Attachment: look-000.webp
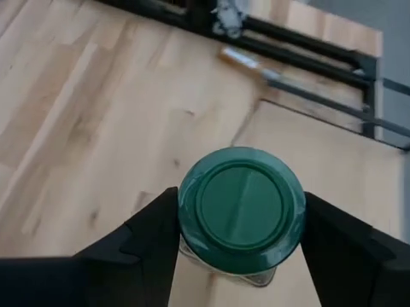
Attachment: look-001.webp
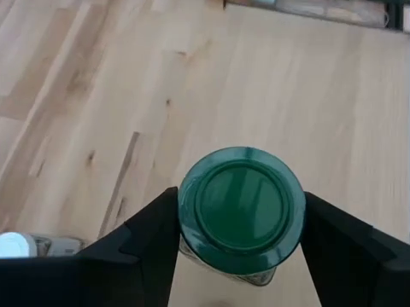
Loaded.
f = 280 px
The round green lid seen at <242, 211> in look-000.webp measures 1.7 inches across.
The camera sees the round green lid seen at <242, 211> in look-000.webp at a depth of 3.6 inches.
